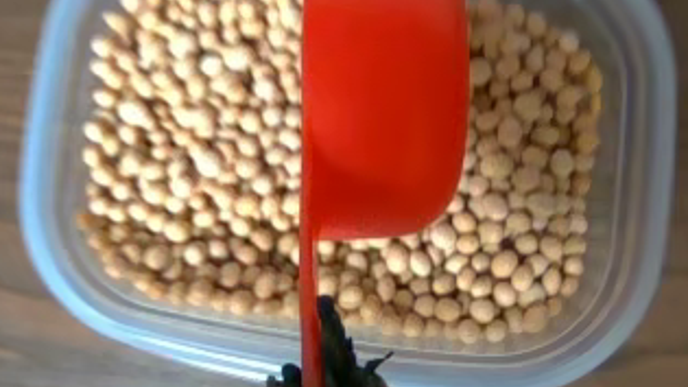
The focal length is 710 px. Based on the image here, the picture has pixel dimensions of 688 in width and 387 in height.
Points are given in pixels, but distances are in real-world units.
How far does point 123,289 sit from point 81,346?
0.259 feet

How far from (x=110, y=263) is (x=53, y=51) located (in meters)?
0.058

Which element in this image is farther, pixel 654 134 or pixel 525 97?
pixel 525 97

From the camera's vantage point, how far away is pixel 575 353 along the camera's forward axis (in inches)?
6.59

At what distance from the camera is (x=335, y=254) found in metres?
0.200

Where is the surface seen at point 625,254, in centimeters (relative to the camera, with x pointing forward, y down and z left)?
(17.2, 1.4, -6.7)

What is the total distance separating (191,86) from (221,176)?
0.027m

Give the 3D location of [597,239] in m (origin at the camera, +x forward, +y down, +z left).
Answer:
(0.183, 0.012, -0.064)

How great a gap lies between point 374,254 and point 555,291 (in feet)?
0.160

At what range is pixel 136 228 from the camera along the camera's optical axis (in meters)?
0.195

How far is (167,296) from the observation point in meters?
0.188

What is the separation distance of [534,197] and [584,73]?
37mm

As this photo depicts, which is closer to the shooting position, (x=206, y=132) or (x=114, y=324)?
(x=114, y=324)

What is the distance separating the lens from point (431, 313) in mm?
190

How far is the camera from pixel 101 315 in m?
0.174

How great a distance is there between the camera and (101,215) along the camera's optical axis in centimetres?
19.2

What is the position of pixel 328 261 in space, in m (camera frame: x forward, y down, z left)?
(0.200, 0.019, 0.005)

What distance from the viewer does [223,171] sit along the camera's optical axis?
0.195 meters

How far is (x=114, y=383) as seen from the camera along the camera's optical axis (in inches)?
9.74

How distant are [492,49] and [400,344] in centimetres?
8.3

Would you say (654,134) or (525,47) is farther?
(525,47)
